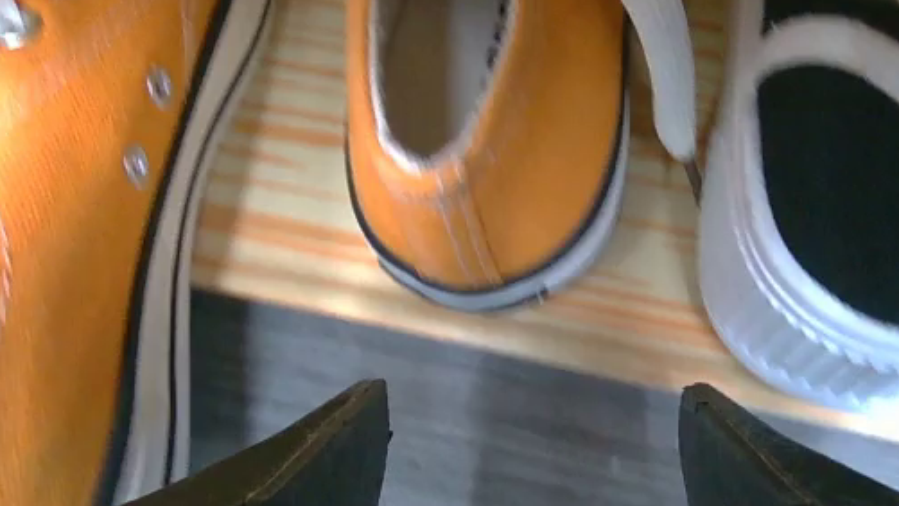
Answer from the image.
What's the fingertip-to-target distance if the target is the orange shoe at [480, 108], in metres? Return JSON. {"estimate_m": 0.061}
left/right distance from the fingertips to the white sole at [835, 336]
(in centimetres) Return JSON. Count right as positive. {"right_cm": 5.6}
